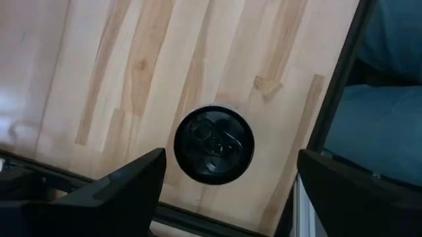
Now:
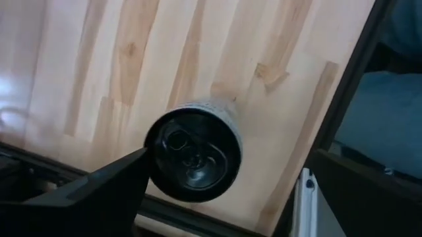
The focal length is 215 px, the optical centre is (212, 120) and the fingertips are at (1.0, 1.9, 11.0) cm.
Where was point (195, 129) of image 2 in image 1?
[217, 123]
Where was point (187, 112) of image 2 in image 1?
[211, 110]
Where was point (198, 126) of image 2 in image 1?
[219, 121]
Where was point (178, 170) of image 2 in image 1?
[204, 157]
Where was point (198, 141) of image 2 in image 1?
[219, 133]
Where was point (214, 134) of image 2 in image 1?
[233, 128]
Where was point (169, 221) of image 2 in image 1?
[176, 224]
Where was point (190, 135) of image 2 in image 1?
[214, 128]
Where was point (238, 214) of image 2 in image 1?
[241, 217]
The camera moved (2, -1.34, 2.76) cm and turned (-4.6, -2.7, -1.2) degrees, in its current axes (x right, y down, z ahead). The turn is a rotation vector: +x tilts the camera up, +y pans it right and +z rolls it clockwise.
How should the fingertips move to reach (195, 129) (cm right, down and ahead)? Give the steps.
In image 1: (217, 123)
Lens distortion: small
Without the rotation = (217, 123) rotated by (4.6, 2.7, 1.2) degrees = (227, 106)
Disparity in x = 227 - 195 = 32 px
Pixels from centre = 227 - 212 = 15 px
Depth = (focal length × move right - pixels from centre × move ahead) / disparity = (215 × 2 - 15 × 2.76) / 32 = (430 - 41.4) / 32 = 388.6 / 32 = 12.1 cm
Right of the camera = (x - centre x) × depth / focal length = (195 - 212) × 12.1 / 215 = -1.0 cm
Down from the camera = (y - centre y) × depth / focal length = (129 - 120) × 12.1 / 215 = 0.5 cm
From the fingertips = (right, down, depth) - fingertips = (-1.0, 0.5, 12.1) - (1.0, 1.9, 11.0) = (-2.0, -1.4, 1.1) cm
Between the fingers? no
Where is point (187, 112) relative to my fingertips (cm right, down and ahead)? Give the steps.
In image 1: (211, 110)
Lens distortion: small
Without the rotation = (211, 110) rotated by (4.6, 2.7, 1.2) degrees = (222, 93)
Disparity in x = 222 - 187 = 35 px
Pixels from centre = 222 - 212 = 10 px
Depth = (focal length × move right - pixels from centre × move ahead) / disparity = (215 × 2 - 10 × 2.76) / 35 = (430 - 27.6) / 35 = 402.4 / 35 = 11.5 cm
Right of the camera = (x - centre x) × depth / focal length = (187 - 212) × 11.5 / 215 = -1.3 cm
Down from the camera = (y - centre y) × depth / focal length = (112 - 120) × 11.5 / 215 = -0.4 cm
From the fingertips = (right, down, depth) - fingertips = (-1.3, -0.4, 11.5) - (1.0, 1.9, 11.0) = (-2.3, -2.3, 0.5) cm
Between the fingers? no
